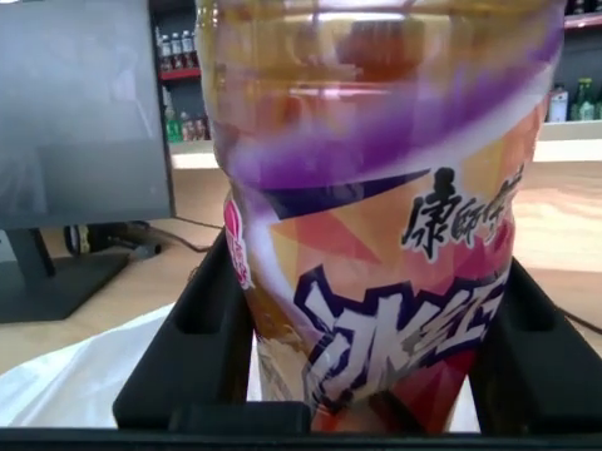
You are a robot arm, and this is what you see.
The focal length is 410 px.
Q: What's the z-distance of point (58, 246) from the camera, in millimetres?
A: Roughly 713 millimetres.
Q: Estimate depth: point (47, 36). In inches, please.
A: Looks like 19.1 inches.
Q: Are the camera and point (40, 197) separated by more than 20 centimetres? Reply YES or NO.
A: YES
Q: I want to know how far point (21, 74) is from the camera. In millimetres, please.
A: Roughly 500 millimetres.
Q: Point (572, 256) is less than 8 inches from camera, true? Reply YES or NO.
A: NO
